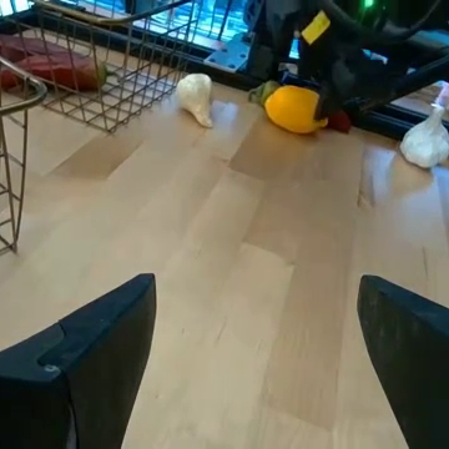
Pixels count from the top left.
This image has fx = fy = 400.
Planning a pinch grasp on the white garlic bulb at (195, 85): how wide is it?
3.8 cm, roughly.
